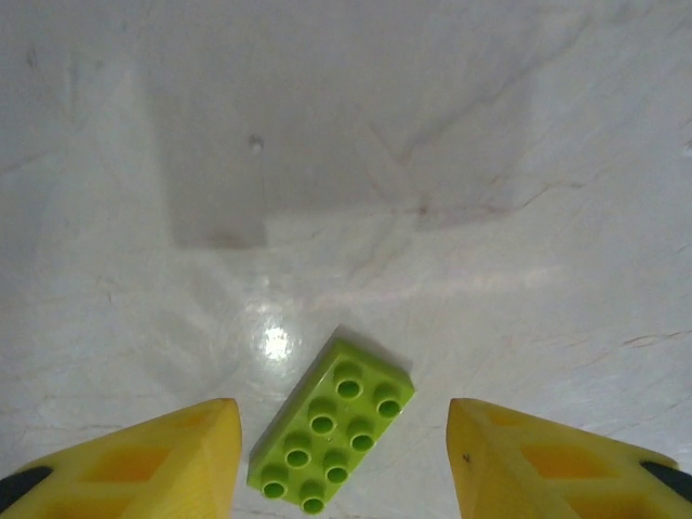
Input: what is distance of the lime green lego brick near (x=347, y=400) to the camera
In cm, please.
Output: 13.8 centimeters
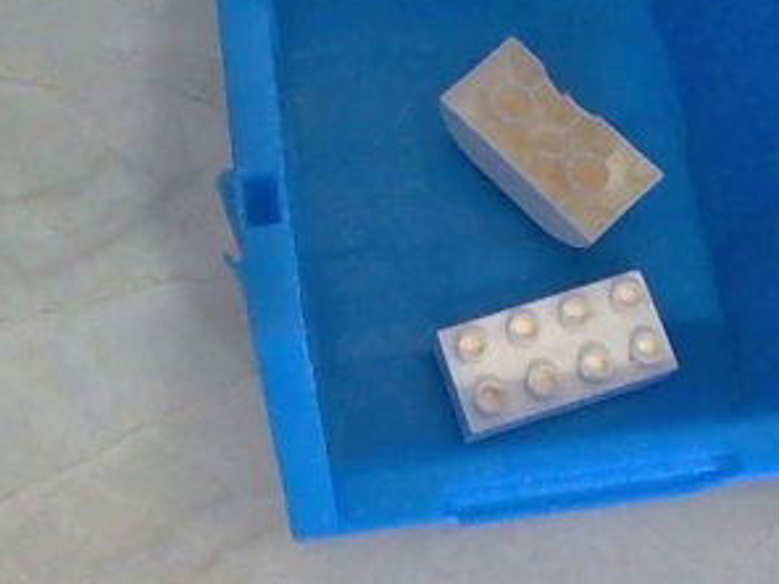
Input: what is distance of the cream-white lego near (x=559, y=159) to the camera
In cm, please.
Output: 31.0 centimeters
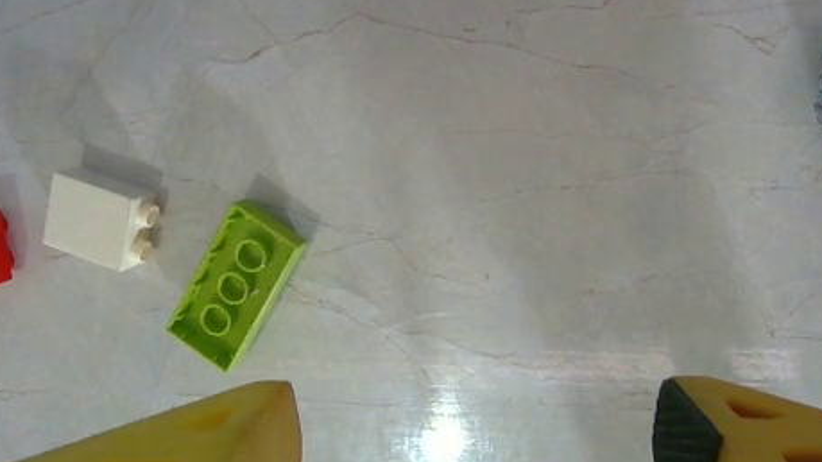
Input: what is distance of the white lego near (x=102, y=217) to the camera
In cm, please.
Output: 28.2 centimeters
